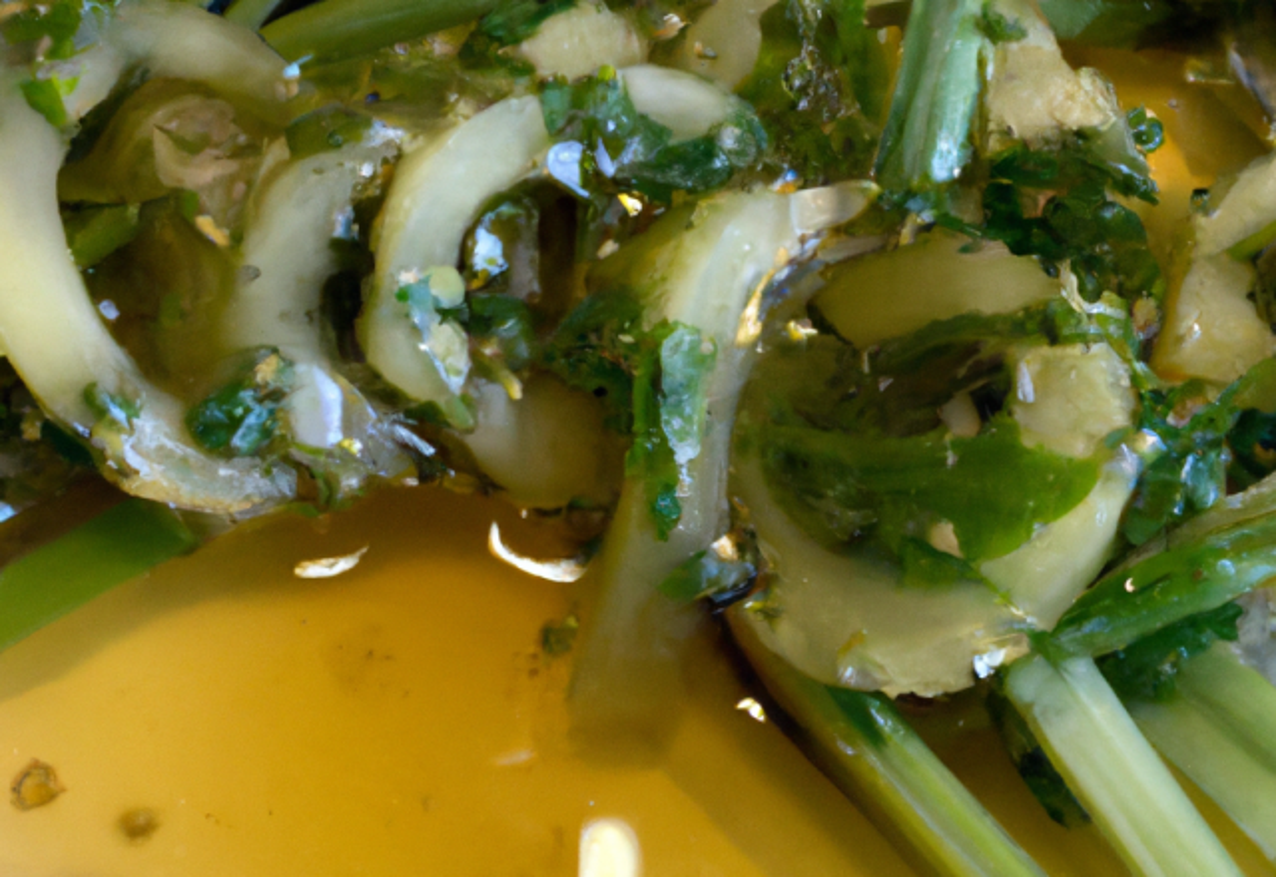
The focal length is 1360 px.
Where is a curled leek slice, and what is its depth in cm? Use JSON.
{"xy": [455, 206], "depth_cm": 10.5}
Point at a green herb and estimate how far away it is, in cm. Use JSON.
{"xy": [926, 483], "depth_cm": 10.4}
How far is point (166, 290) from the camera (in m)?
0.111
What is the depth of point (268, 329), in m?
0.108
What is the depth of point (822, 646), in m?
0.109
